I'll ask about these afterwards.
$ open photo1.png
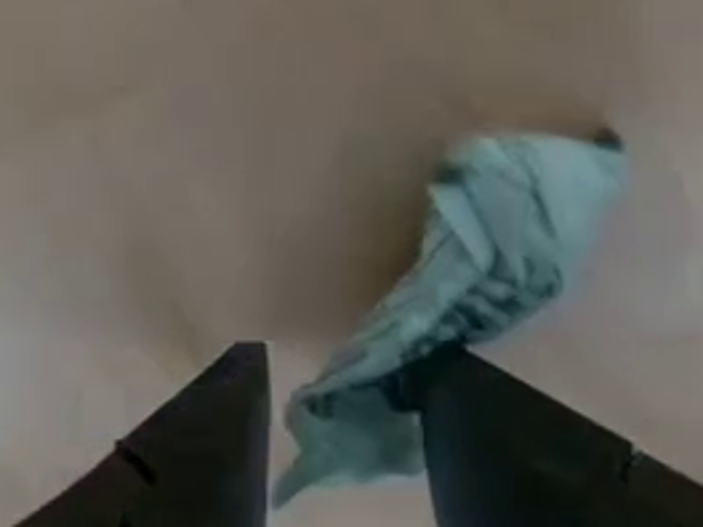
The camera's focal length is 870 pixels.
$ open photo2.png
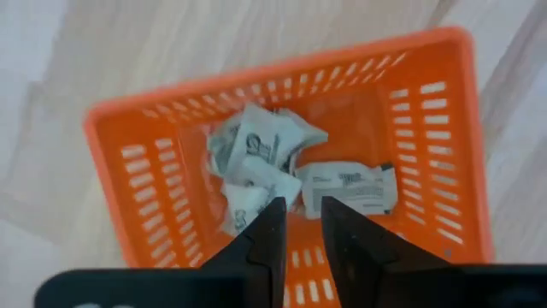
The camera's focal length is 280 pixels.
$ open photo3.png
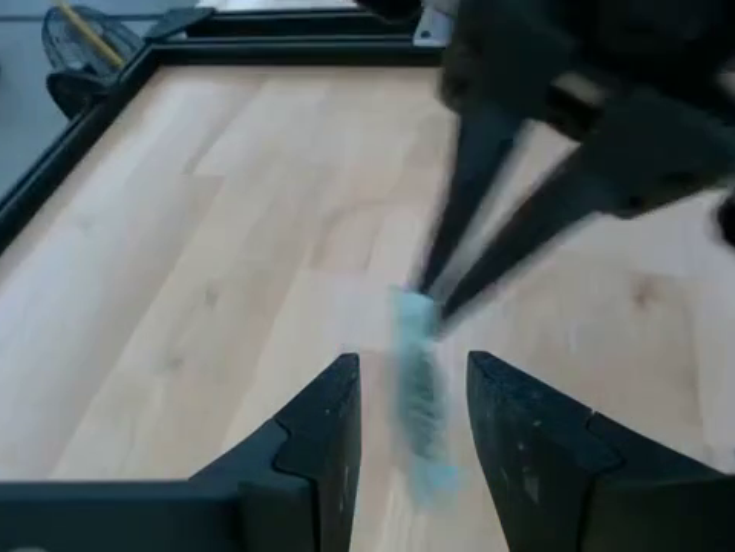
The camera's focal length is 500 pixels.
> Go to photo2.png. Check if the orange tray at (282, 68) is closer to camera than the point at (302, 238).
Yep
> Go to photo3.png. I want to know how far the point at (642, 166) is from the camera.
About 114 mm
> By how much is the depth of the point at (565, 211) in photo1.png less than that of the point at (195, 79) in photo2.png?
56 mm
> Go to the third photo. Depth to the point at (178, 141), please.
About 448 mm
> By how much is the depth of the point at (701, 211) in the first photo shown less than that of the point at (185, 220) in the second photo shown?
46 mm
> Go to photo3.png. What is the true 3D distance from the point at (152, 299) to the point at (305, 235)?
About 115 mm
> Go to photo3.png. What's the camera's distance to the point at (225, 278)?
About 342 mm
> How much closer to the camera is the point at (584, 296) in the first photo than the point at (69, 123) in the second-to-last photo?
47 mm
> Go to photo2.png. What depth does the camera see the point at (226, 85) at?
About 108 mm
